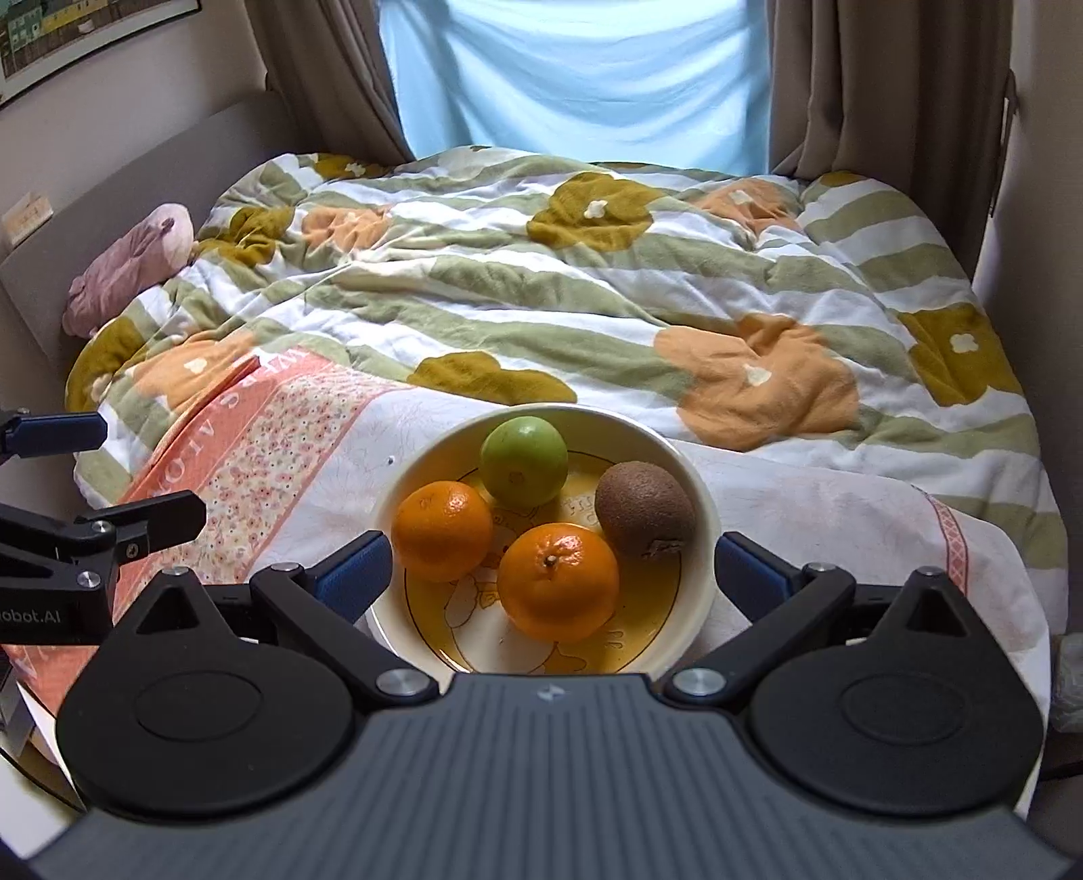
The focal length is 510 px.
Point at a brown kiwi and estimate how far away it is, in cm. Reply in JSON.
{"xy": [645, 510], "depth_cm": 25.7}
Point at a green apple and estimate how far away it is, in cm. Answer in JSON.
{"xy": [523, 461], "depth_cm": 28.8}
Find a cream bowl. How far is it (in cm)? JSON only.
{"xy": [704, 501], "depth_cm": 26.8}
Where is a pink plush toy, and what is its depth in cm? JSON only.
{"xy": [129, 271], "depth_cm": 82.8}
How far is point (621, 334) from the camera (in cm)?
68.6
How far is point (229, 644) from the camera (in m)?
0.057
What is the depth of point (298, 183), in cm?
118.0
